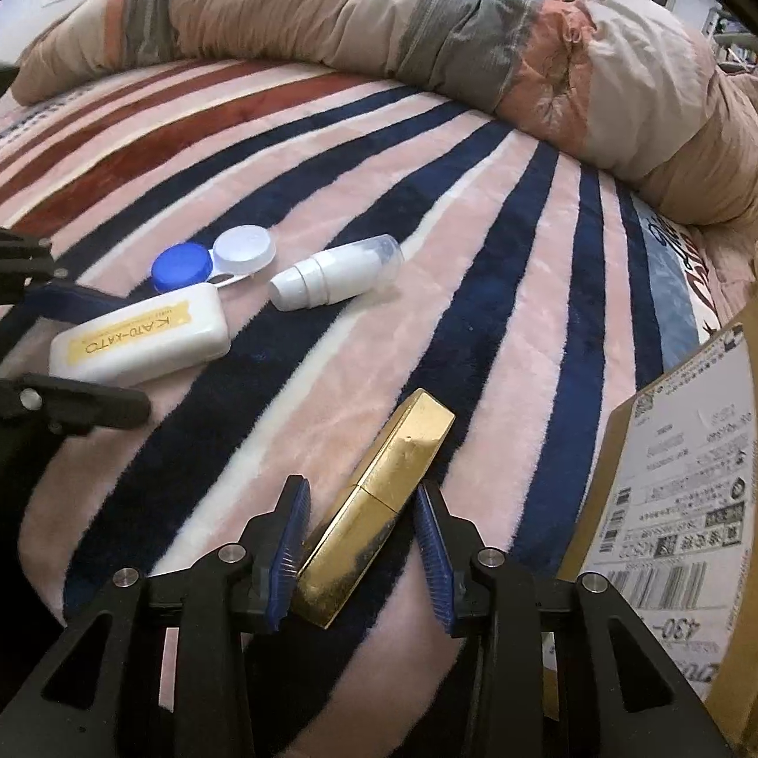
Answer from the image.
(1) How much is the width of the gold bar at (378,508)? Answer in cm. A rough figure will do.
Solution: 2
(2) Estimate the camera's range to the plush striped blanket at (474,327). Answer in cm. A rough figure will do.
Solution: 17
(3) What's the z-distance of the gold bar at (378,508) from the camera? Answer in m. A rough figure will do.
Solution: 0.11
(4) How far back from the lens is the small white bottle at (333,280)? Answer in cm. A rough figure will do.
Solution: 15
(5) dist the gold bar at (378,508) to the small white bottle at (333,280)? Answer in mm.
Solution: 96
